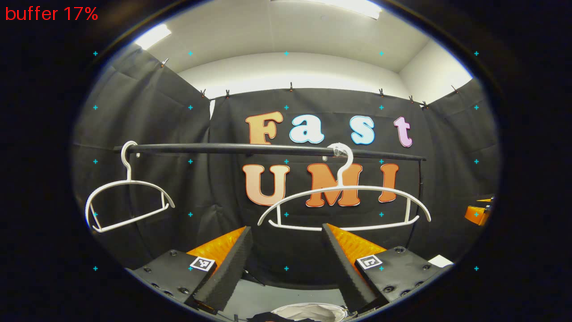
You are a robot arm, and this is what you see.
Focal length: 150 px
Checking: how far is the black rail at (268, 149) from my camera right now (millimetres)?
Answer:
around 251mm
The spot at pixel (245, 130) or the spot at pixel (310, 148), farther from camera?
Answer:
the spot at pixel (245, 130)
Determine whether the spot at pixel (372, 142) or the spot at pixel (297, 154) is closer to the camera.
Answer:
the spot at pixel (297, 154)
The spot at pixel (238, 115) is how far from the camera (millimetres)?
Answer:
around 1141mm
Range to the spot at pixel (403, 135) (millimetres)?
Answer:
around 912mm
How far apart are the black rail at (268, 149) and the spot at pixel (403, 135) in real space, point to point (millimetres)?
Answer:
around 1281mm
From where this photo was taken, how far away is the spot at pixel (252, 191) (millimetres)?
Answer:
around 1024mm
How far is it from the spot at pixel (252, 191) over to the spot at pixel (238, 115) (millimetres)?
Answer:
around 748mm
